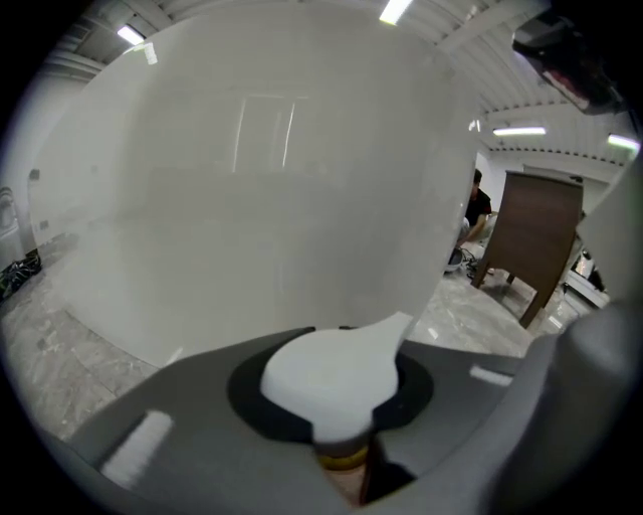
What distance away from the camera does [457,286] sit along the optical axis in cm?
72.8

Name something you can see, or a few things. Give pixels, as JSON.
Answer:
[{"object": "bottle", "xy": [331, 380]}]

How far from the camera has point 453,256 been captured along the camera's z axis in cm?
96.8
